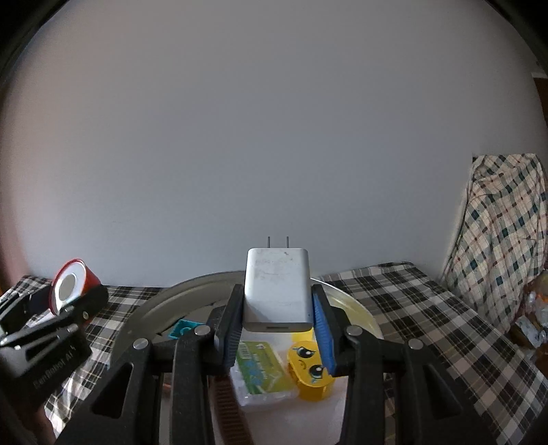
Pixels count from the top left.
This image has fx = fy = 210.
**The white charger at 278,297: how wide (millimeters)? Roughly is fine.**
Approx. 34 mm

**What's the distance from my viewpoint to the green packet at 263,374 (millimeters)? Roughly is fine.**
Approx. 155 mm

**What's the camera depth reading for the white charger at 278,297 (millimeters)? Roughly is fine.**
Approx. 103 mm

